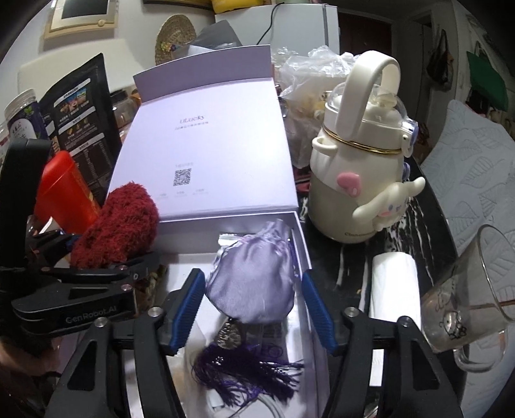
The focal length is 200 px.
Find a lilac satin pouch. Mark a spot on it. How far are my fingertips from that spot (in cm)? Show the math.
Where the fingertips would meet: pixel (254, 274), depth ~ 12.9 cm
Lilac satin pouch: pixel (254, 283), depth ~ 11.6 cm
Forward = object depth - fingertip depth = 11.6 - 12.9 = -1.3 cm
Right of the fingertips ~ 0.0 cm
Down from the fingertips ~ 0.2 cm
Distance = sqrt(forward**2 + right**2 + down**2) = sqrt((-1.3)**2 + 0.0**2 + 0.2**2) = 1.3 cm
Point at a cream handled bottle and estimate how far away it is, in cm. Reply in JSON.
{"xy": [360, 180], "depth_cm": 14.0}
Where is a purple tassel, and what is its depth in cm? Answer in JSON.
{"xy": [245, 370], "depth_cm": 11.0}
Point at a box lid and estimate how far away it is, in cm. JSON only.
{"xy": [206, 145], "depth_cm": 20.7}
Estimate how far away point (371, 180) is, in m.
0.14
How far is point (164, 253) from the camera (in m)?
0.21
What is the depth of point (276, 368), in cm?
11.9
